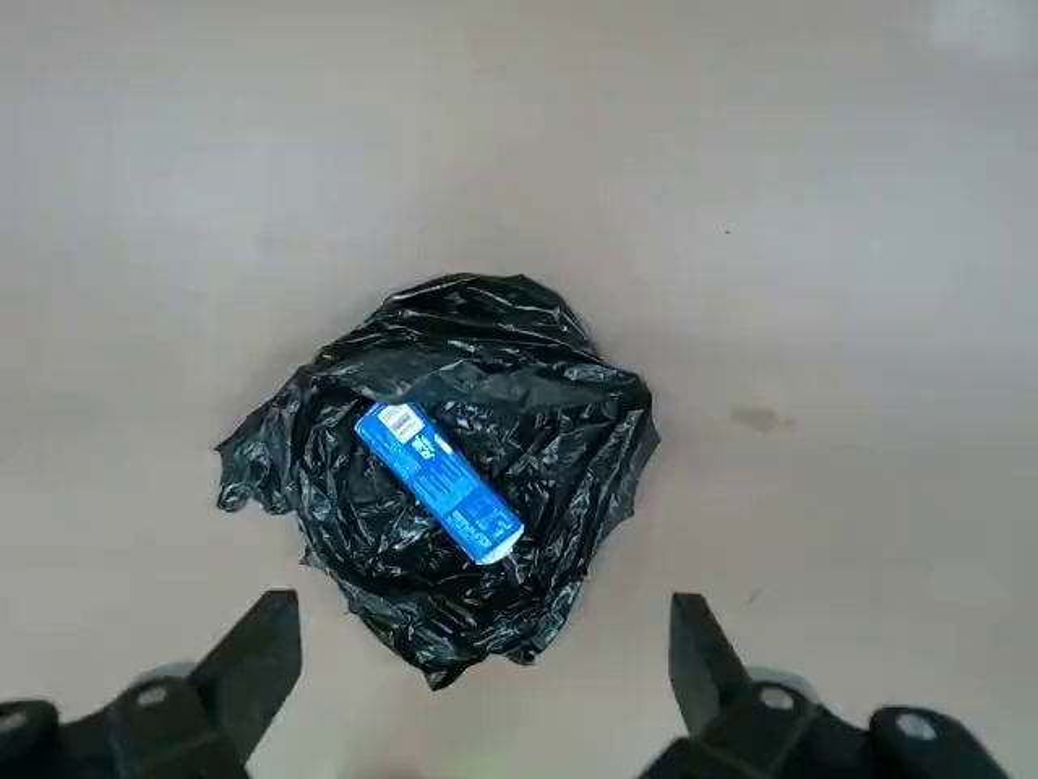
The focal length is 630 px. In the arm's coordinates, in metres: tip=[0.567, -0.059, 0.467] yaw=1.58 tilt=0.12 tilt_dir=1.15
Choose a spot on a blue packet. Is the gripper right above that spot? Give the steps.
Blue packet: at (401, 437)
Spot straight below the gripper: (469, 391)
Gap right in the picture: about -0.060 m
Gap up in the picture: about -0.055 m
Picture right, in the arm's axes = (cos(yaw), sin(yaw)) = (cos(1.58), sin(1.58)) = (-0.009, 1.000)
Picture up, in the arm's axes = (-sin(yaw), cos(yaw)) = (-1.000, -0.009)
Move = gap right * picture right + gap up * picture up = -0.060 * (-0.009, 1.000) + (-0.055) * (-1.000, -0.009) = (0.056, -0.060) m
New position = tip + move = (0.567, -0.059) + (0.056, -0.060) = (0.623, -0.119) m
Distance to move = sqrt(0.056^2 + (-0.060)^2) = 0.082 m
Lined up (within 0.02 m)? 0.082 >= 0.02, so no
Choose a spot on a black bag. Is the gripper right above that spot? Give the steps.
Black bag: at (492, 352)
Spot straight below the gripper: (469, 391)
Gap right in the picture: about 0.023 m
Gap up in the picture: about 0.017 m
Picture right, in the arm's axes = (cos(yaw), sin(yaw)) = (cos(1.58), sin(1.58)) = (-0.009, 1.000)
Picture up, in the arm's axes = (-sin(yaw), cos(yaw)) = (-1.000, -0.009)
Move = gap right * picture right + gap up * picture up = 0.023 * (-0.009, 1.000) + 0.017 * (-1.000, -0.009) = (-0.017, 0.023) m
New position = tip + move = (0.567, -0.059) + (-0.017, 0.023) = (0.550, -0.036) m
Distance to move = sqrt((-0.017)^2 + 0.023^2) = 0.029 m
Lined up (within 0.02 m)? 0.029 >= 0.02, so no
